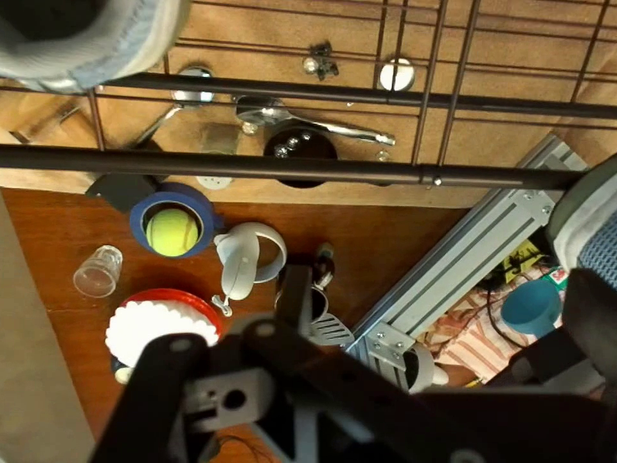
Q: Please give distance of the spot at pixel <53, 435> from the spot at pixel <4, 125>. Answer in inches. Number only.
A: 78.3
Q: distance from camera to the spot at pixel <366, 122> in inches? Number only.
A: 23.6
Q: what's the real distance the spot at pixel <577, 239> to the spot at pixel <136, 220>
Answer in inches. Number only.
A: 20.7
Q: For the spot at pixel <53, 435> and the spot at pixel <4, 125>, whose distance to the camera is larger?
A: spot at pixel <53, 435>
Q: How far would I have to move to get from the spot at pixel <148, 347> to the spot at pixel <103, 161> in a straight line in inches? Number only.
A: 8.0
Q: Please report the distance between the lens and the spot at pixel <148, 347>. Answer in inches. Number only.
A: 4.3
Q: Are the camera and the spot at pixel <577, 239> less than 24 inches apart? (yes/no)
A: Yes.
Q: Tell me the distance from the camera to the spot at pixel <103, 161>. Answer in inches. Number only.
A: 11.2
